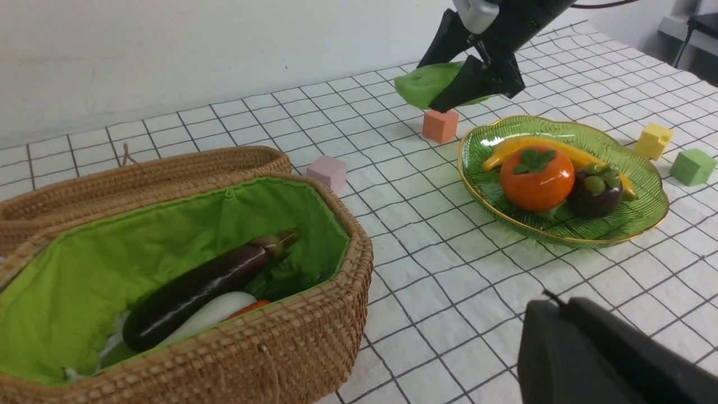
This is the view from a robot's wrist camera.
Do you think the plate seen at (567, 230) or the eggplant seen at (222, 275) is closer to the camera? The closer one is the eggplant.
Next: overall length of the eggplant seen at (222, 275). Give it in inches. 6.2 inches or so.
